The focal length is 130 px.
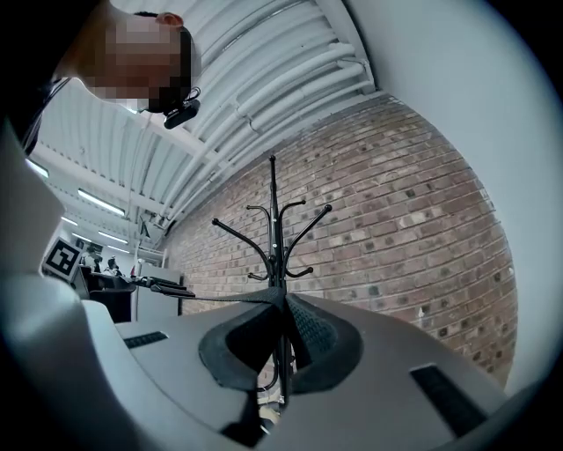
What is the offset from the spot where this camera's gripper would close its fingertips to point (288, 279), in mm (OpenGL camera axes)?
(38, -219, -543)

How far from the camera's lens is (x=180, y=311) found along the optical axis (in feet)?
4.12

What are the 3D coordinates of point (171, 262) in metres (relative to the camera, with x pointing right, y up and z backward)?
(-2.094, -0.682, -2.004)

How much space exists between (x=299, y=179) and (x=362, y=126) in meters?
0.59

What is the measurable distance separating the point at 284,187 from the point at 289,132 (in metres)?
0.67

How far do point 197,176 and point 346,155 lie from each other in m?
1.62

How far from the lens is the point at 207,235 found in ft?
4.42

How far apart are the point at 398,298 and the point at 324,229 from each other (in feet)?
1.43

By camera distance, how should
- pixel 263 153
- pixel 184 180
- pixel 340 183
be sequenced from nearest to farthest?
pixel 340 183 → pixel 263 153 → pixel 184 180

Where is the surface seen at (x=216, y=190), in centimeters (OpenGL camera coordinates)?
(-88.4, 47.9, -163.3)

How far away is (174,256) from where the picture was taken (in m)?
1.93

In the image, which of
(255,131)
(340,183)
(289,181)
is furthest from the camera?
(255,131)

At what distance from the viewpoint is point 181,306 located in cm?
127.2

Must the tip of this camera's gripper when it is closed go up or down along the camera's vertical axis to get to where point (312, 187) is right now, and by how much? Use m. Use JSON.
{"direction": "up", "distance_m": 0.288}

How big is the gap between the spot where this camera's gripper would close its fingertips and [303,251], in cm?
57.0

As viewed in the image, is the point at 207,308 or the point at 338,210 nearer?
the point at 338,210

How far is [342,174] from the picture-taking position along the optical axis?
675 mm

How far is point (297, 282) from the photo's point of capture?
62.1 cm

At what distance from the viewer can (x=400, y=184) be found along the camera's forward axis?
481 millimetres

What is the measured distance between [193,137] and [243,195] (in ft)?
3.55

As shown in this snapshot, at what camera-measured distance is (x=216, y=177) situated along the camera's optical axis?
145.2cm

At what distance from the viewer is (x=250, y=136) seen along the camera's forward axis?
3.495ft

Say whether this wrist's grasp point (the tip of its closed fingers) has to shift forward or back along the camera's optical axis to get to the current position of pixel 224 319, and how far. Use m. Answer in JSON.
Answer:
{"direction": "back", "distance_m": 0.044}

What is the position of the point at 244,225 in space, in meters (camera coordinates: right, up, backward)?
(-0.293, 0.004, -1.000)

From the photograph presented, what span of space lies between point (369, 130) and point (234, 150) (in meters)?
1.18

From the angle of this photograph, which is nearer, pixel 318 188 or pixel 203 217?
pixel 318 188
